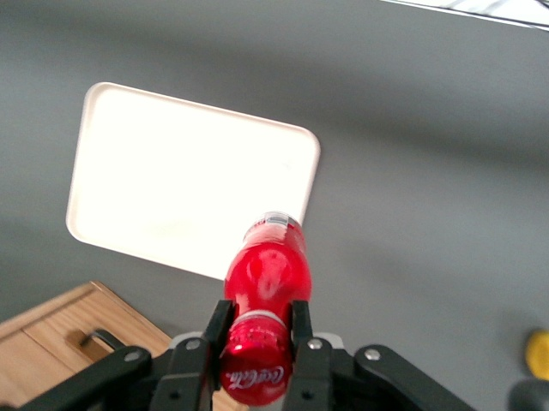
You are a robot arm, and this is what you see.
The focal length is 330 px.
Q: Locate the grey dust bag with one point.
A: Grey dust bag not found.
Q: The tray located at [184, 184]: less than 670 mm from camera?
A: Yes.
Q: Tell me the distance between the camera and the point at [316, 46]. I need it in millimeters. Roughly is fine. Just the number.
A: 488
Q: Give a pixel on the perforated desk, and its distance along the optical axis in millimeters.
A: Perforated desk not found.
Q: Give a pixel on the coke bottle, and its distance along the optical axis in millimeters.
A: [266, 274], 155 mm
